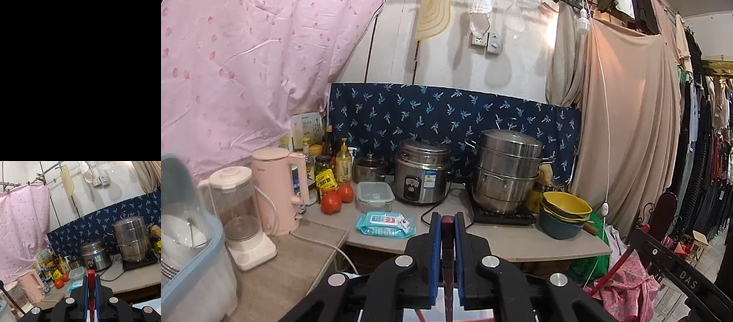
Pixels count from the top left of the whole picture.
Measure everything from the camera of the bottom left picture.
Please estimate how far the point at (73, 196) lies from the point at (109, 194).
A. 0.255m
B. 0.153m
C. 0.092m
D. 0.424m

D

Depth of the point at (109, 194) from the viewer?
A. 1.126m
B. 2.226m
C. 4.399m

A

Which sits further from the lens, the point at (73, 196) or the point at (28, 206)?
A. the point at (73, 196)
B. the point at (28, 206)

A

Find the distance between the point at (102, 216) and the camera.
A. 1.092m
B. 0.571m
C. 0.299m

A

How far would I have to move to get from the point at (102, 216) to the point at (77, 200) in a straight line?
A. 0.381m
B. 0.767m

A

